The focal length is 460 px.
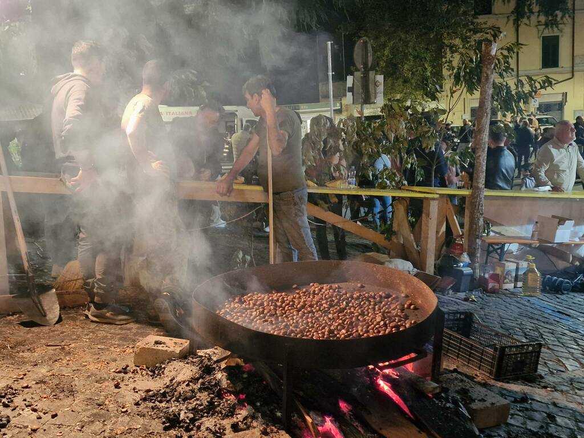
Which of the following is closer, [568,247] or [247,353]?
[247,353]

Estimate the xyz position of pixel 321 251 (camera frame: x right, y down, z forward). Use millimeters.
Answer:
(487, 524, 7500)

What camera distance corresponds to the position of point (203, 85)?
6.99m

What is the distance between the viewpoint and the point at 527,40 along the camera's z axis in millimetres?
22906

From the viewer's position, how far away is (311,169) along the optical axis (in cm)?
795

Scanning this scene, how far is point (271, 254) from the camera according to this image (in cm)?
504

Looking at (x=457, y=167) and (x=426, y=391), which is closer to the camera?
(x=426, y=391)

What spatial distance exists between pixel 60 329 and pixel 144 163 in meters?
1.93

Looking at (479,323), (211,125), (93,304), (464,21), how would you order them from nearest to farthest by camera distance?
1. (479,323)
2. (93,304)
3. (211,125)
4. (464,21)

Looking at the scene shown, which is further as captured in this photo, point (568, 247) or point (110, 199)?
point (568, 247)

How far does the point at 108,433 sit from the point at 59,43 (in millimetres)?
4918

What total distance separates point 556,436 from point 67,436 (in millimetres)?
3182

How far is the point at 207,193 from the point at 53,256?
2.58 meters

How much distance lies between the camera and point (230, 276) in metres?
3.75

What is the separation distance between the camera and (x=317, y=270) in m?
4.08

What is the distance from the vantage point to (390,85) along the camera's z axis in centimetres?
1392

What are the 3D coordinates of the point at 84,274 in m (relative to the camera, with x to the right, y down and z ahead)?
(-2.43, 0.65, 5.41)

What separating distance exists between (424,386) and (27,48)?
6.04m

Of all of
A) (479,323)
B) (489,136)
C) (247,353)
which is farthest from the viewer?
(489,136)

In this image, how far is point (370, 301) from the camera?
353 centimetres

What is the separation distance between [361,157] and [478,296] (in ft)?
9.52

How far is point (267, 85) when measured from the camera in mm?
4996

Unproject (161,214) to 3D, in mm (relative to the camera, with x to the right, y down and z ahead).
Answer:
(-1530, -57, 5391)
